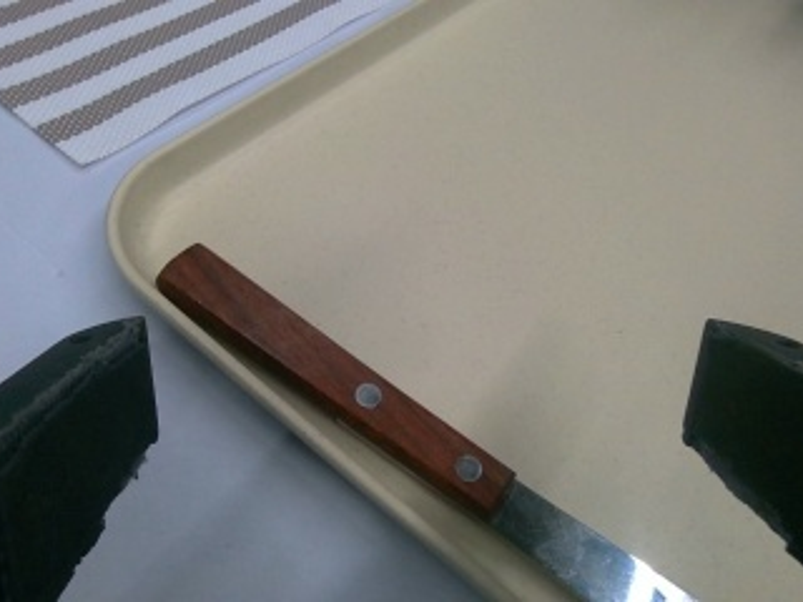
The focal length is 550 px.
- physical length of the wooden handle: 98 millimeters
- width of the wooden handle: 14 millimeters
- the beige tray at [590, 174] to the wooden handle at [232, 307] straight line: 138 millimeters
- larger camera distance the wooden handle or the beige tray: the beige tray
